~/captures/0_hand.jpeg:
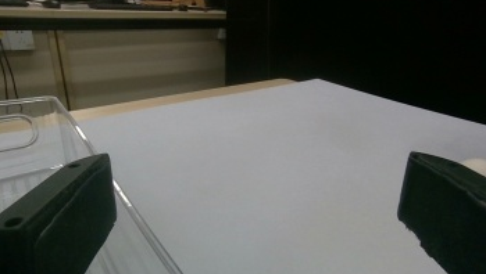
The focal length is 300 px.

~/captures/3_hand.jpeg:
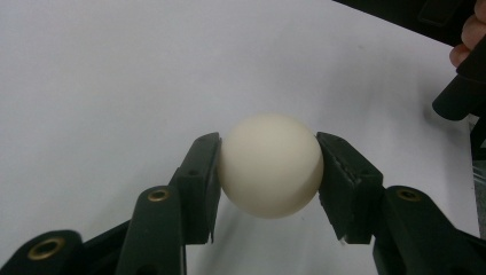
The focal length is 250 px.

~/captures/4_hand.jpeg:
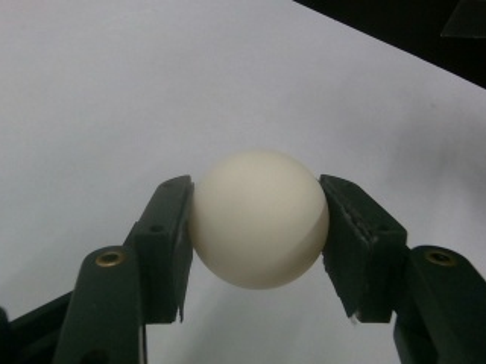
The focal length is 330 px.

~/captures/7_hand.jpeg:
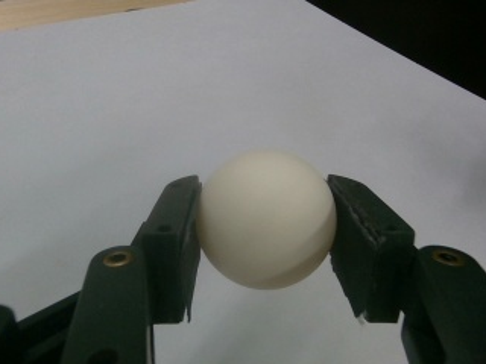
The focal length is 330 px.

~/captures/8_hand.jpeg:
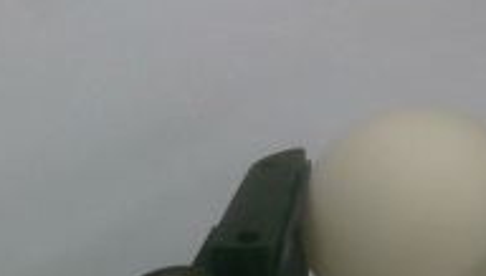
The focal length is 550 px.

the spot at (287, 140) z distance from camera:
237 millimetres.
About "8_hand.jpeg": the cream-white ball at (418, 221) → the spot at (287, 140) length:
172 millimetres.
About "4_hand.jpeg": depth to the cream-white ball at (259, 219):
70 millimetres.
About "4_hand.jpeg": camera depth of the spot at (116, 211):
177 millimetres.
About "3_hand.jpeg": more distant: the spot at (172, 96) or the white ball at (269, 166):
The spot at (172, 96).
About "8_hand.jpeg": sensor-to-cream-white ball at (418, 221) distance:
65 millimetres.
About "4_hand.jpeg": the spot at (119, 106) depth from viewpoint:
227 millimetres.
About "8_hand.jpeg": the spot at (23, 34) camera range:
271 millimetres.
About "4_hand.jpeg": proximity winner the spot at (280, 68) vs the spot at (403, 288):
The spot at (403, 288).
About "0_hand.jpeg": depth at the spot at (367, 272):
214 millimetres.
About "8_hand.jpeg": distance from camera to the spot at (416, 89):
264 millimetres.
